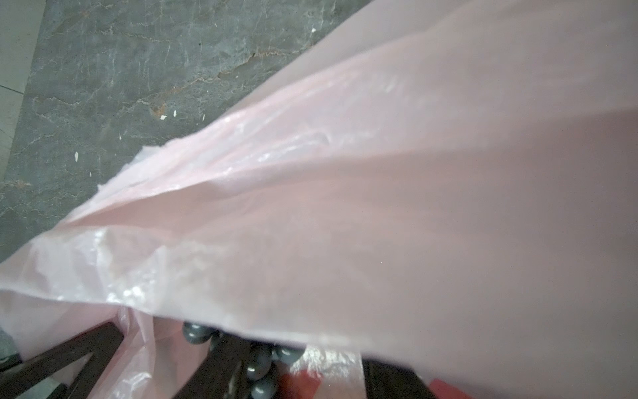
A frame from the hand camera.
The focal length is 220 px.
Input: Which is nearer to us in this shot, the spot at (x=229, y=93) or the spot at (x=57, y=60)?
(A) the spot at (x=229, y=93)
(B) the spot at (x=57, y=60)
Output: (A)
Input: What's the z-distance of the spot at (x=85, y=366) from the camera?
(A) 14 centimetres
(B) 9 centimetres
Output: (A)
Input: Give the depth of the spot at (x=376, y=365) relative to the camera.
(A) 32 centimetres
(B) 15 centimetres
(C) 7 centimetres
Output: (C)
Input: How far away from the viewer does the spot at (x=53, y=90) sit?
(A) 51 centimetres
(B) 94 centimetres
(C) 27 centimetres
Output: (C)
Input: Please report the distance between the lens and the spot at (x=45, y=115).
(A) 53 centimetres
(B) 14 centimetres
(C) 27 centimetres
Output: (C)
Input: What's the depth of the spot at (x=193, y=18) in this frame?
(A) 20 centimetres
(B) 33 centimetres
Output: (A)
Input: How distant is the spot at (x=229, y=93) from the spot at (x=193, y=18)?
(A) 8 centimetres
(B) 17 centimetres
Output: (A)
